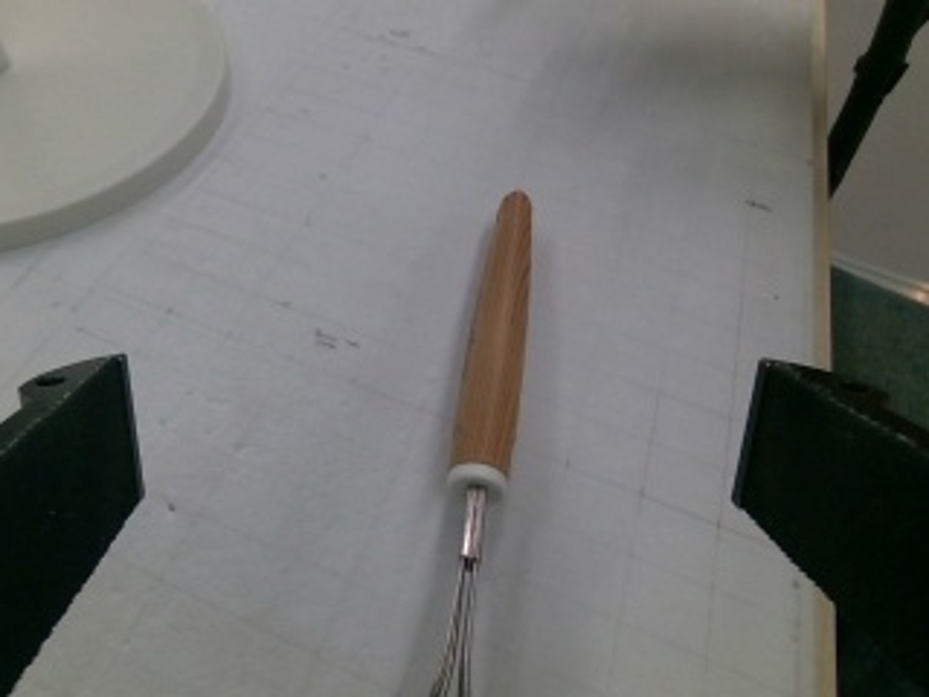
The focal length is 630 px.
Prompt: How far is the thin metal shaft from me, looking through this camera?
A) 17 centimeters
B) 11 centimeters
Response: A)

Prompt: What's the distance to the wooden handle from the camera position?
A) 18 centimeters
B) 10 centimeters
Response: A)

Prompt: Confirm or deny: the wooden handle is wider than 3.9 centimeters.
A) Yes
B) No
Response: B)

